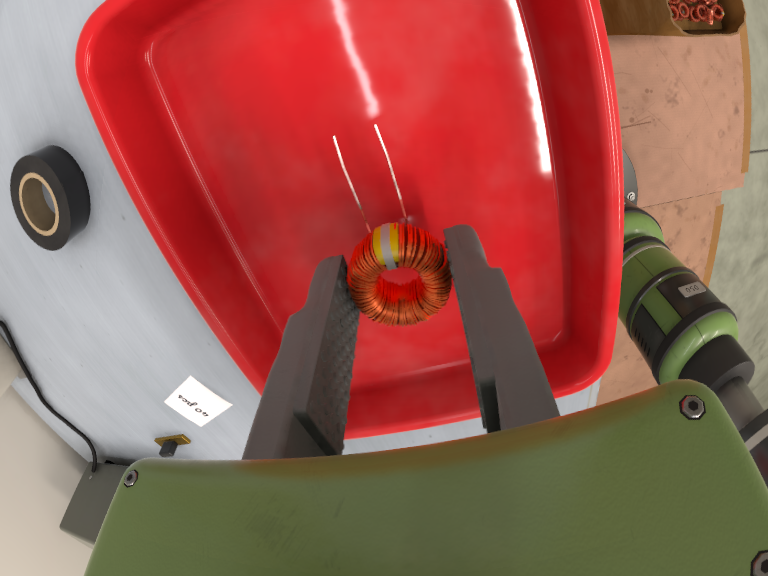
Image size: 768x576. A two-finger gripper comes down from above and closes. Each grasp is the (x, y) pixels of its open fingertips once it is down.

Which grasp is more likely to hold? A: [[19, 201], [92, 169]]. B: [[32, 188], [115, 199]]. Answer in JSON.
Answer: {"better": "A", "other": "finger_hits_object"}

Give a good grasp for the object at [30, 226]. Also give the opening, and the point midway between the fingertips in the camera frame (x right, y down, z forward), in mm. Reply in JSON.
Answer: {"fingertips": [[31, 135], [80, 253]], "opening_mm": 84, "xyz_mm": [-201, -56, 154]}

